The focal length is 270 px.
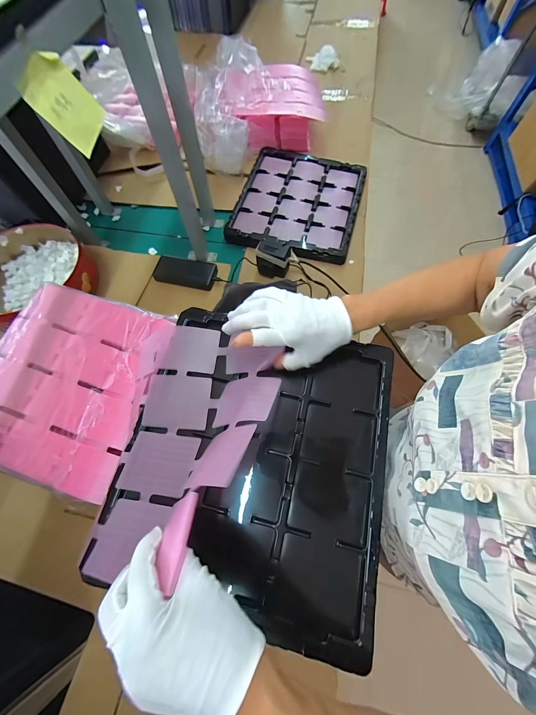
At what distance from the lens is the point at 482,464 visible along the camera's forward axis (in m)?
0.199

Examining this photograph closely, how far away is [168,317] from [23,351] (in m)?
0.258

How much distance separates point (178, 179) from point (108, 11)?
224mm

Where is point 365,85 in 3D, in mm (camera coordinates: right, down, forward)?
(365, -1017, 1001)

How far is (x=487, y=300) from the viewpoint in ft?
0.998

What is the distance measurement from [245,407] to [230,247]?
1.833 feet

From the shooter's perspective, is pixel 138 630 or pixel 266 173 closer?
pixel 138 630

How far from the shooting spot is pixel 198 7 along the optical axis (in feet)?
3.673

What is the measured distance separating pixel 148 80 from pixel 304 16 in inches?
56.73

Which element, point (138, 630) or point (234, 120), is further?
point (234, 120)

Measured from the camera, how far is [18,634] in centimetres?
38.1

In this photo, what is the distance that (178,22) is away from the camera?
111.3 centimetres

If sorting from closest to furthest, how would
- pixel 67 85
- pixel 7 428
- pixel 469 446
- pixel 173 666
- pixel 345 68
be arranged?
pixel 173 666, pixel 469 446, pixel 67 85, pixel 7 428, pixel 345 68

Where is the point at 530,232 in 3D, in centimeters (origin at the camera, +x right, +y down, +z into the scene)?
(135.6, -64.9, 138.3)

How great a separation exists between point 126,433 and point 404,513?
0.406m

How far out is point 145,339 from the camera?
0.462 metres

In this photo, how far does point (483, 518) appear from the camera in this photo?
0.188 m

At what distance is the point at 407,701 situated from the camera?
0.416 m

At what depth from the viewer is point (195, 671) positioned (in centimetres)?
17.0

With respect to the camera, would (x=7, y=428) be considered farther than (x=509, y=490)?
Yes

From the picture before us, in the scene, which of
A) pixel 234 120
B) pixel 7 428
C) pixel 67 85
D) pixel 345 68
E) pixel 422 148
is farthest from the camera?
pixel 422 148

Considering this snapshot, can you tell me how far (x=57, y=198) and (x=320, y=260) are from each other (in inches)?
25.43

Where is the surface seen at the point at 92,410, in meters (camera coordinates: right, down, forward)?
(-0.288, 0.087, 0.438)
